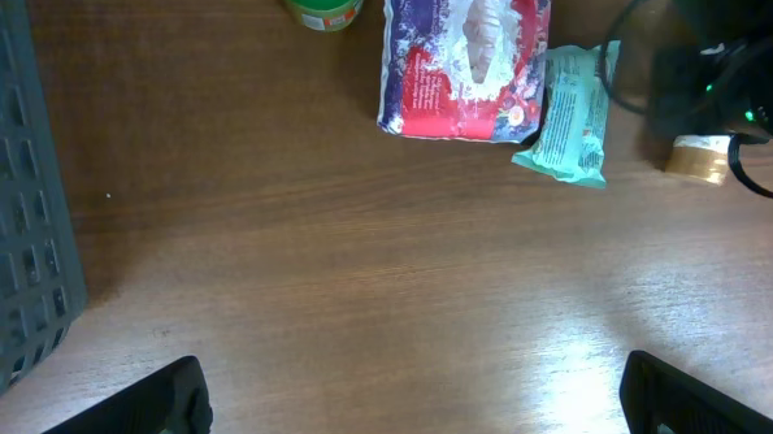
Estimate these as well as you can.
How far is the fingertip position from the green-lidded jar? -> 28.0 cm.
